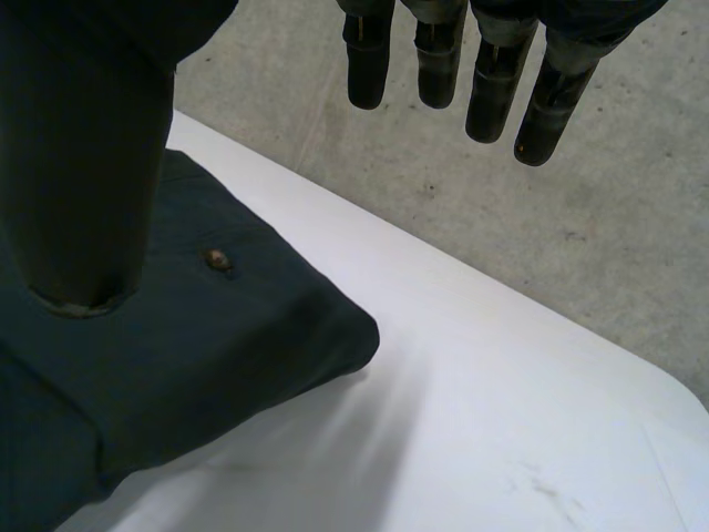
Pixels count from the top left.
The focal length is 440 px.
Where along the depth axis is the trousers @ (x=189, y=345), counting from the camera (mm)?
204 millimeters
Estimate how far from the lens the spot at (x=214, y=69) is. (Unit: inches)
28.1 inches
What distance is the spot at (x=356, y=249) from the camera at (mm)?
520 millimeters
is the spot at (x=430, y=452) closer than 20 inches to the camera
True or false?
True
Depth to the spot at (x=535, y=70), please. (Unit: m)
0.558 meters
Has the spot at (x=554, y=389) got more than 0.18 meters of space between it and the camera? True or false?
True
